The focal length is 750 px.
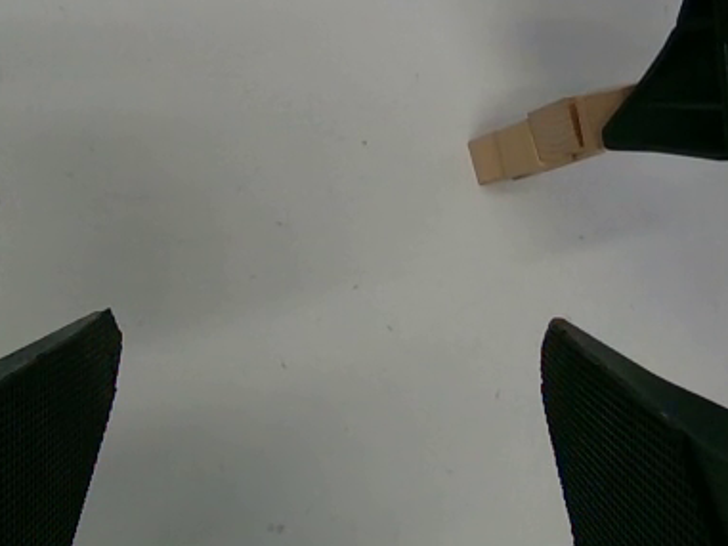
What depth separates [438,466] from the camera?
1.474 feet

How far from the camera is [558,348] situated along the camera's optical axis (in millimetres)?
135

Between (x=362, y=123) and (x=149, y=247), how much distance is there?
0.152 meters

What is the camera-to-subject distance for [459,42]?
500 mm

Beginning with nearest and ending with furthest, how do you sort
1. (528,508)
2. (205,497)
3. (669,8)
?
(205,497), (528,508), (669,8)

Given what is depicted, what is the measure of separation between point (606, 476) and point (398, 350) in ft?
1.101

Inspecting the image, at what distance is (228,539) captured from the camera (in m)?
0.379

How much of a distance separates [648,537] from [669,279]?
526mm

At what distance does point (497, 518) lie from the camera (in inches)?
18.39

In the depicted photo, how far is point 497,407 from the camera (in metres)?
0.478

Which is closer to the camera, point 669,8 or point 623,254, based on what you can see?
point 623,254

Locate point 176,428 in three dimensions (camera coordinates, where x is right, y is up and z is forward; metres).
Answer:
(-0.093, -0.077, 0.372)

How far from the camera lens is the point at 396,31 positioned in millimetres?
473

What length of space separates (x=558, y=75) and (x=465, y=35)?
0.286 feet

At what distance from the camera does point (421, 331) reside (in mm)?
455

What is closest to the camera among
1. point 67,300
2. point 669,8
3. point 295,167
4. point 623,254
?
point 67,300

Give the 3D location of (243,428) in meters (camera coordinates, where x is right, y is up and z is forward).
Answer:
(-0.062, -0.080, 0.390)

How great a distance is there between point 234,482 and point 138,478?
0.049 meters

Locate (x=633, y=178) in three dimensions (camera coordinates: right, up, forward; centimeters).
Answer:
(20.7, 7.3, 57.4)

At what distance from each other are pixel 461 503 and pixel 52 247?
0.275 metres

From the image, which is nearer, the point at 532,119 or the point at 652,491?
the point at 652,491

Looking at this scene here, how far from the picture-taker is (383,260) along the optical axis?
0.446m

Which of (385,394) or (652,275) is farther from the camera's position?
(652,275)
